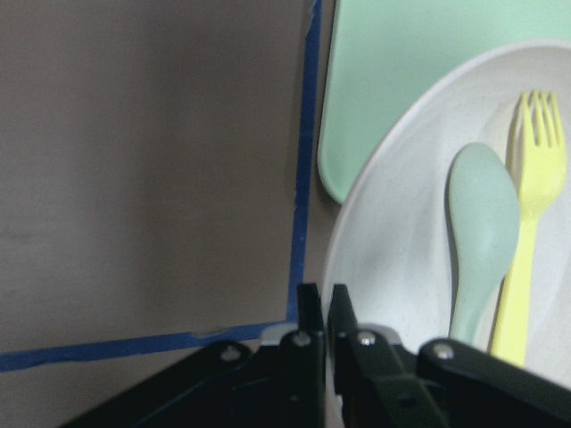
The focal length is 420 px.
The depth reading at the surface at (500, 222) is 19.0 centimeters.
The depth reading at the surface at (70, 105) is 20.7 centimeters.
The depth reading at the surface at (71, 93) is 20.7 centimeters.
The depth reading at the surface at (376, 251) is 17.1 centimeters.
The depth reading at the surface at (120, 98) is 21.5 centimeters.
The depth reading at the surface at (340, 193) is 27.3 centimeters.
